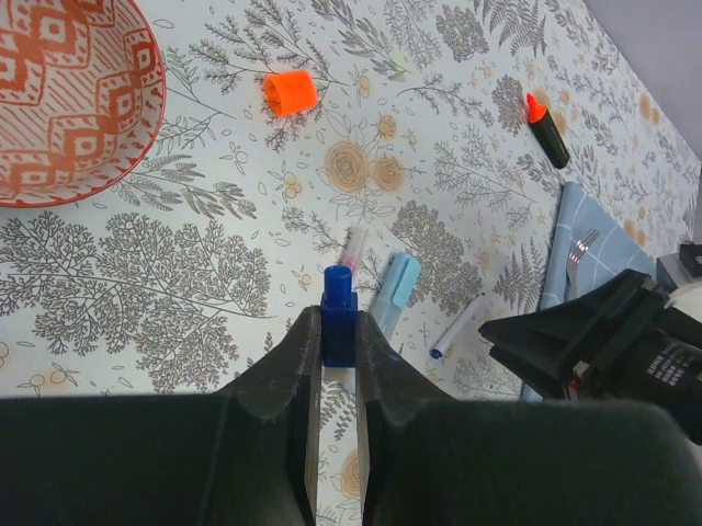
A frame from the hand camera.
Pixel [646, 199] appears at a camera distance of 64.5 cm.
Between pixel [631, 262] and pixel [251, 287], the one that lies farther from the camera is pixel [631, 262].
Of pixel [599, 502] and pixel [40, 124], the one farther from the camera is pixel [40, 124].
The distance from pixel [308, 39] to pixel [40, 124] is 18.6 cm.
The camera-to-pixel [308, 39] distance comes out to 31.0 cm.
